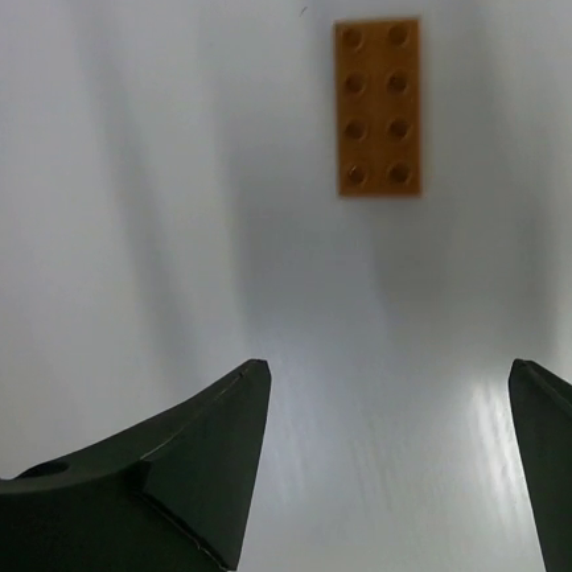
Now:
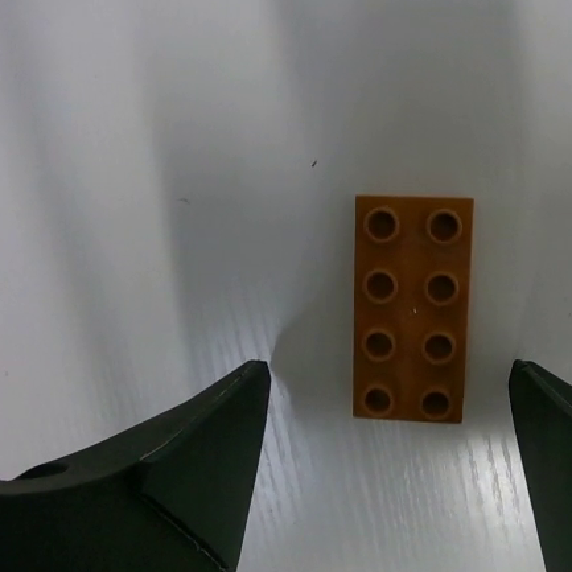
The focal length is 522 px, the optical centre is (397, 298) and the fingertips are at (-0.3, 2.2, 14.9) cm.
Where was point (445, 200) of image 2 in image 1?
[399, 21]
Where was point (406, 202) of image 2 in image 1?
[370, 26]
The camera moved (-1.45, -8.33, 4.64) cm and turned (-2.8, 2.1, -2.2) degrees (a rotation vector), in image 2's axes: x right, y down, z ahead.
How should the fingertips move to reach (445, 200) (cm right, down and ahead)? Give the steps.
Same point in image 1: (399, 21)
Lens distortion: small
Without the rotation = (399, 21) rotated by (2.8, -2.1, 2.2) degrees = (391, -13)
Disparity in y = -13 − 200 = -213 px
Pixels from centre = -13 − 298 = -311 px
Depth = (focal length × move down − pixels from centre × move ahead) / disparity = (522 × (-8.33) − (-311) × 4.64) / (-213) = (-4348.26 − (-1443.04)) / (-213) = -2905.22 / (-213) = 13.6 cm
Right of the camera = (x − centre x) × depth / focal length = (445 − 397) × 13.6 / 522 = 1.3 cm
Down from the camera = (y − centre y) × depth / focal length = (200 − 298) × 13.6 / 522 = -2.6 cm
Offset = (right, down, depth) − fingertips = (1.3, -2.6, 13.6) − (-0.3, 2.2, 14.9) = (1.6, -4.8, -1.3) cm
Between the fingers? no
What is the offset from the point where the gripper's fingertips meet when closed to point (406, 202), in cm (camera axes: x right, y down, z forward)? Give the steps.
Same point in image 1: (370, 26)
Lens distortion: small
Without the rotation = (370, 26) rotated by (2.8, -2.1, 2.2) degrees = (361, -9)
Disparity in y = -9 − 202 = -211 px
Pixels from centre = -9 − 298 = -307 px
Depth = (focal length × move down − pixels from centre × move ahead) / disparity = (522 × (-8.33) − (-307) × 4.64) / (-211) = (-4348.26 − (-1424.48)) / (-211) = -2923.78 / (-211) = 13.9 cm
Right of the camera = (x − centre x) × depth / focal length = (406 − 397) × 13.9 / 522 = 0.2 cm
Down from the camera = (y − centre y) × depth / focal length = (202 − 298) × 13.9 / 522 = -2.6 cm
Offset = (right, down, depth) − fingertips = (0.2, -2.6, 13.9) − (-0.3, 2.2, 14.9) = (0.5, -4.8, -1.0) cm
Between the fingers? no
